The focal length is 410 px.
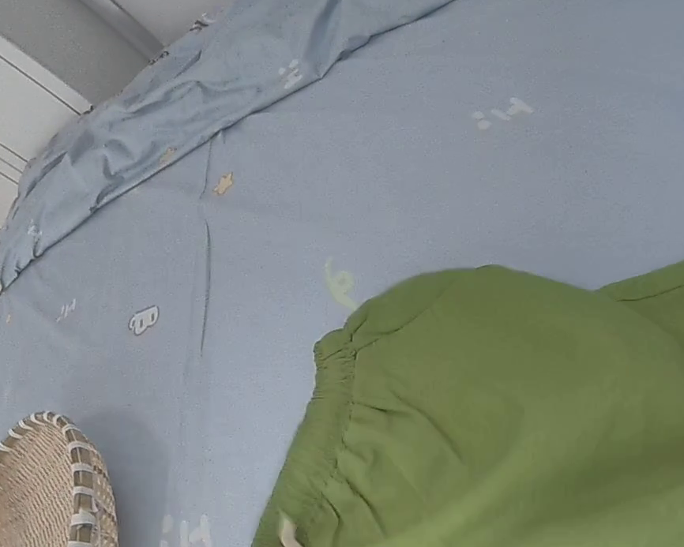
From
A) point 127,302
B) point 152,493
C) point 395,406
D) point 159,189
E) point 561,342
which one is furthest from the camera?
point 159,189

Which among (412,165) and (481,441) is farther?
(412,165)

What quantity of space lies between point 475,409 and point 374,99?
13.19 inches

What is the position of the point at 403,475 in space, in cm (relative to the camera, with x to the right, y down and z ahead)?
(3.8, 10.4, 20.8)

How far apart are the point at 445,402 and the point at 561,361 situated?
0.067 meters

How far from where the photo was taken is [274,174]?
0.447 m

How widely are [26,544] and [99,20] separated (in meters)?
1.598

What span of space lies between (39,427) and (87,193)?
463mm

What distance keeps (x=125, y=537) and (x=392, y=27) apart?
622 mm

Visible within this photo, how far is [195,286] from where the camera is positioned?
40.9 centimetres

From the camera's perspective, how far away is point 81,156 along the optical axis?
25.88 inches

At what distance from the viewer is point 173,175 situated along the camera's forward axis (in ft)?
1.852

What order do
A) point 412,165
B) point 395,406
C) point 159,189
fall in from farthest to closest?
1. point 159,189
2. point 412,165
3. point 395,406

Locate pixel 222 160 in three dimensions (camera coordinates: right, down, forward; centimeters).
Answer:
(-14.6, -14.9, 51.7)

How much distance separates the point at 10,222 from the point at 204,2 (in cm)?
102.6

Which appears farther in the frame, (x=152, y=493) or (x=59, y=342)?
(x=59, y=342)

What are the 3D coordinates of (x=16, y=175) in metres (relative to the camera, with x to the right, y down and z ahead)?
(-1.046, -0.393, 1.091)

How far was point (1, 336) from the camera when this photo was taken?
0.639 metres

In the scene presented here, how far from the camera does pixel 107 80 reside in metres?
1.104

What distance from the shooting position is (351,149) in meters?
0.412

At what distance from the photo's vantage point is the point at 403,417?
0.234m

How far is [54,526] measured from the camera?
0.310 meters

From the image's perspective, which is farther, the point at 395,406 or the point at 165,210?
the point at 165,210
